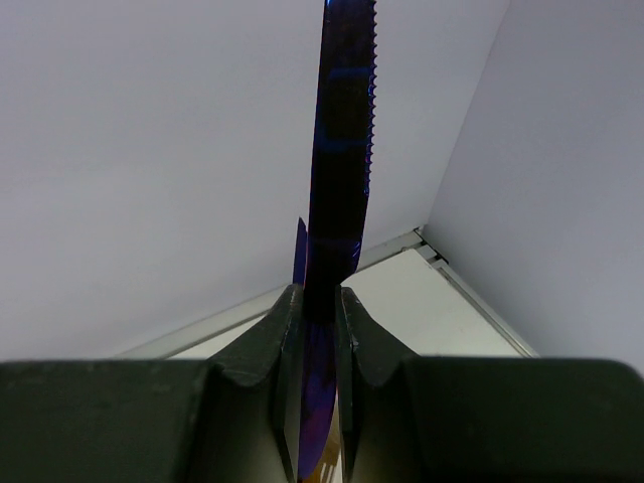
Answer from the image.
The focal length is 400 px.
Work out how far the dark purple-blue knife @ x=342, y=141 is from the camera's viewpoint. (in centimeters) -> 13 cm
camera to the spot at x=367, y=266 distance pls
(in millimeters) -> 502 mm
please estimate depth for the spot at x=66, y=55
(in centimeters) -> 21 cm
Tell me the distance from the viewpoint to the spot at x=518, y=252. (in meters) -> 0.45 m
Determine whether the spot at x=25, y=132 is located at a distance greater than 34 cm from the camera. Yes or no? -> no
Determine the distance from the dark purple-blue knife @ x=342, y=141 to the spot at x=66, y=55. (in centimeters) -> 18 cm
